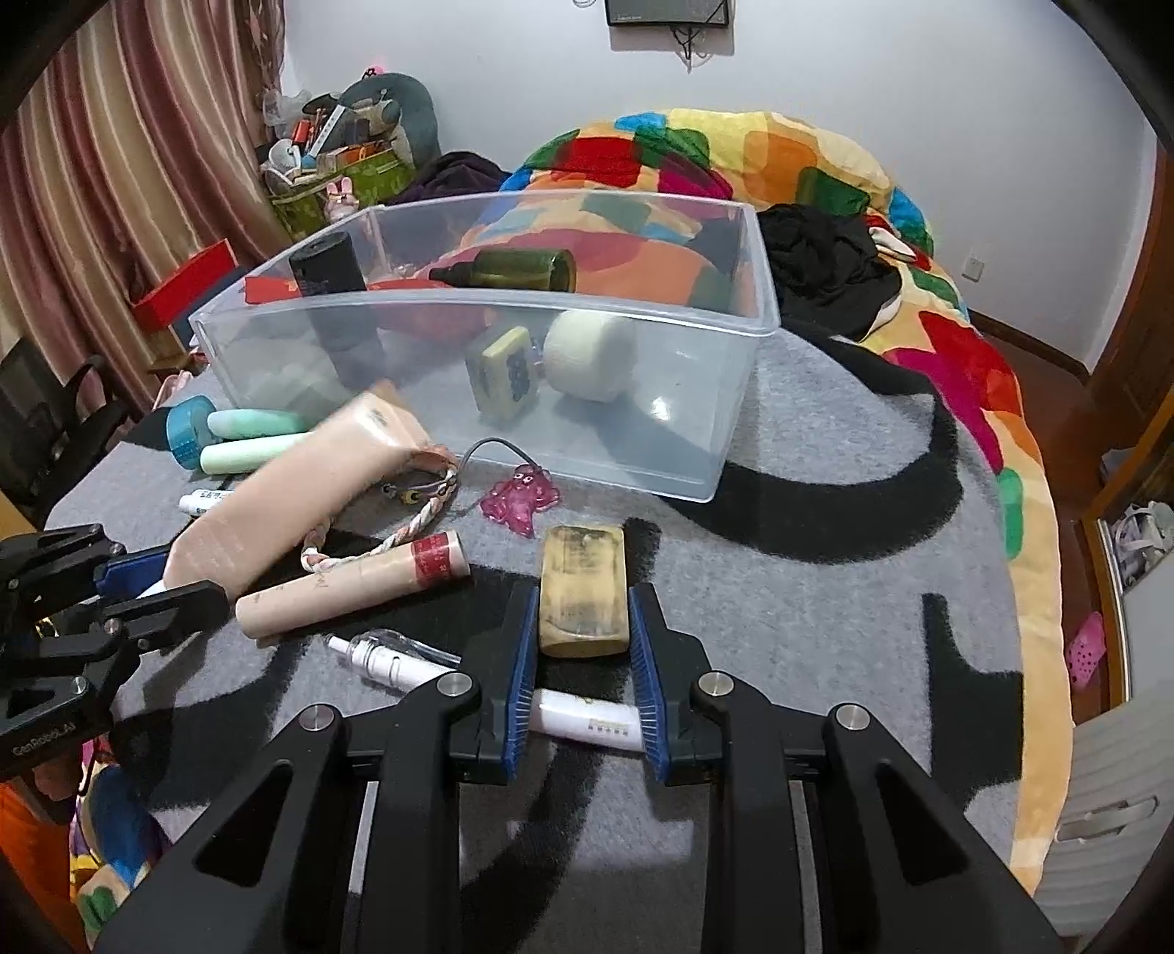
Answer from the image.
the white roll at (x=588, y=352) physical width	3 centimeters
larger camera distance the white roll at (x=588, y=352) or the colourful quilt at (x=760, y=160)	The colourful quilt
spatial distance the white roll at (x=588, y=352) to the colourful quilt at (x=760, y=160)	78 centimeters
